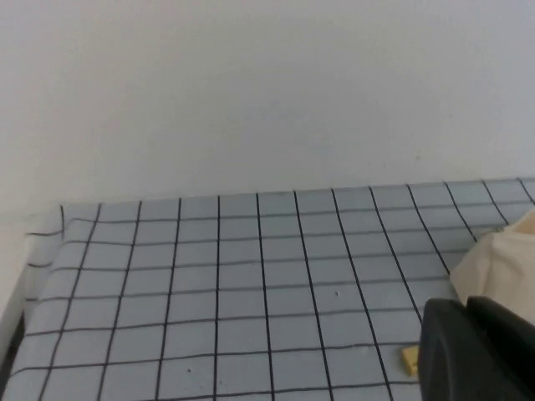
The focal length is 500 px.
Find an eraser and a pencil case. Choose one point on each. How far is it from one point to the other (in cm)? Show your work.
Eraser: at (409, 358), depth ≈ 44.5 cm
Pencil case: at (501, 254), depth ≈ 43.8 cm
Offset across the image ≈ 12.1 cm
Depth offset = 44.5 - 43.8 = 0.7 cm
Straight-line distance = sqrt(offset across the image^2 + depth offset^2) = sqrt(12.1^2 + 0.7^2) = 12.1 cm
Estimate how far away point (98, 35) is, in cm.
51.7
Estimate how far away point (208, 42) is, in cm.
53.1
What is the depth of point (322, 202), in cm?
65.0
